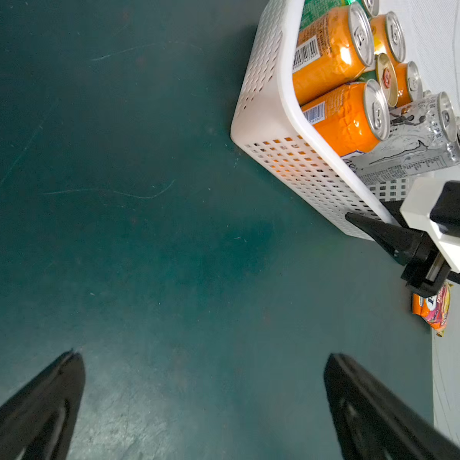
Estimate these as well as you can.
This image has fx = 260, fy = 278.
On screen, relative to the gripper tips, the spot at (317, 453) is lower.
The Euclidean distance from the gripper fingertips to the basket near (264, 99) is 20.1 cm.
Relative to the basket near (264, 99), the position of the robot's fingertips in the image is lower.
